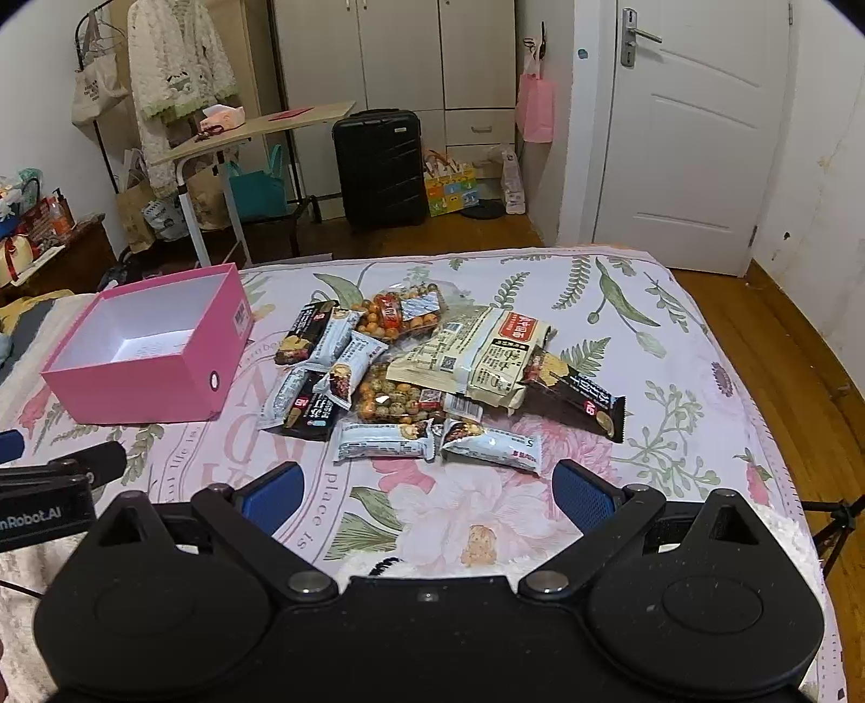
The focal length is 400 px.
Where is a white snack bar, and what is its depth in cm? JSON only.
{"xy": [473, 440], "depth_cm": 36.8}
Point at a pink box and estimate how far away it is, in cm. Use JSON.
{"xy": [136, 362], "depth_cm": 37.6}
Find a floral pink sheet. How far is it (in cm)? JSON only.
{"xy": [629, 325], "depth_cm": 51.3}
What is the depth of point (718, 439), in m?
0.37
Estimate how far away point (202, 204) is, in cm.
144.2
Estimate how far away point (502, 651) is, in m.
0.04
